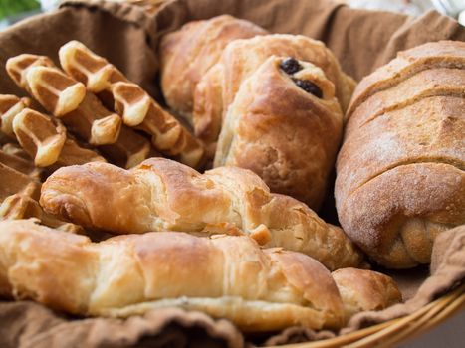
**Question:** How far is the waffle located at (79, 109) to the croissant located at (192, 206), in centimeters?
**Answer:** Looks like 9.7 centimeters.

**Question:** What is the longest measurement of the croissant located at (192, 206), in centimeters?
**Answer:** Roughly 14.1 centimeters.

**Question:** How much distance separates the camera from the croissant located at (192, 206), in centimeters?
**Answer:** I'd estimate 38.6 centimeters.

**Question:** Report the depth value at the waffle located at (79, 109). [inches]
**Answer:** Depth: 17.6 inches.

